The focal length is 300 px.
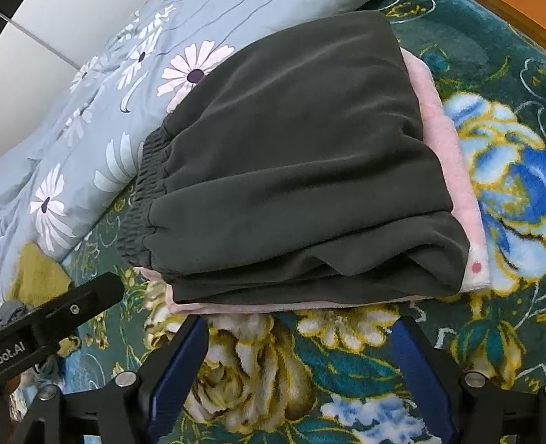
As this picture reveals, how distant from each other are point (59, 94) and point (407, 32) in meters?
1.271

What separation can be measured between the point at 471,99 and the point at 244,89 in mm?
212

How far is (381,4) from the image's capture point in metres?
0.308

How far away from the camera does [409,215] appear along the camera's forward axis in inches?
5.32

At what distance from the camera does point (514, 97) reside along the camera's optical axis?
0.655 ft

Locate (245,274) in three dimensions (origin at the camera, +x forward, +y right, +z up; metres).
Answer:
(0.177, -0.016, -0.031)

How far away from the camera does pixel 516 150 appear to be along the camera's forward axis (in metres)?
0.190

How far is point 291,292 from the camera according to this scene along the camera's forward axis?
0.673 ft

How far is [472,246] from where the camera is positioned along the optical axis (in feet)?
0.528

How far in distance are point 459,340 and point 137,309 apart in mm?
394

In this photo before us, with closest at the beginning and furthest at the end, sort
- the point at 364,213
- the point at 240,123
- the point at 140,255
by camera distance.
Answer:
the point at 364,213
the point at 240,123
the point at 140,255

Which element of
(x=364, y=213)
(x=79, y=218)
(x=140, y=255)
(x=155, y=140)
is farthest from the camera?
(x=79, y=218)

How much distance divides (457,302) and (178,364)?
0.658ft

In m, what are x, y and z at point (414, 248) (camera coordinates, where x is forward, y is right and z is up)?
(0.135, 0.069, -0.013)

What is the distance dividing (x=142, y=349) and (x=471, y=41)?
563 millimetres

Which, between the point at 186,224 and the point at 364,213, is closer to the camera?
the point at 364,213

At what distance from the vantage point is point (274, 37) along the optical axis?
0.181 m

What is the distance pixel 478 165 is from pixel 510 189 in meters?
0.035

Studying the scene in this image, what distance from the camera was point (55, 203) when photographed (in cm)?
52.6

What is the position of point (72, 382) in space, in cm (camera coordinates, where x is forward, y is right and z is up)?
(45.2, -42.7, -32.2)

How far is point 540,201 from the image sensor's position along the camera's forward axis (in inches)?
6.69

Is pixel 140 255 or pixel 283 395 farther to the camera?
pixel 283 395
